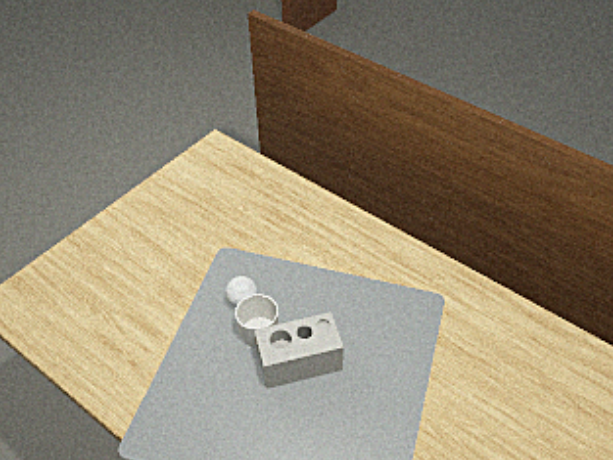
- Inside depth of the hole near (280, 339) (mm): 29
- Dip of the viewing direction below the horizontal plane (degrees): 47
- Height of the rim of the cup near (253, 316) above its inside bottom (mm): 60
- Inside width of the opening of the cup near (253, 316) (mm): 68
